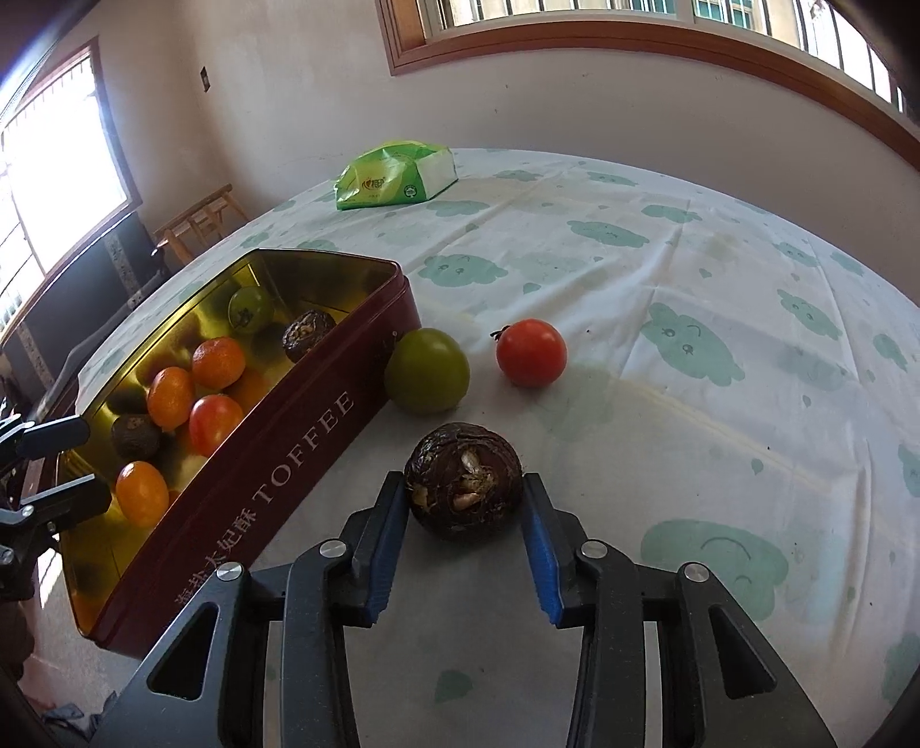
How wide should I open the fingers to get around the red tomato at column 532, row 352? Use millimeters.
~31 mm
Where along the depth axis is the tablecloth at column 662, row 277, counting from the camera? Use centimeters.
~20.7 cm
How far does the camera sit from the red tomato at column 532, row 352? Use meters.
~0.147 m
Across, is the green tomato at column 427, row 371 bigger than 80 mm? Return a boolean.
false
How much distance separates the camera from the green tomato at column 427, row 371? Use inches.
~5.5 in
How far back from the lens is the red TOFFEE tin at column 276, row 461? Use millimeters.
~120 mm
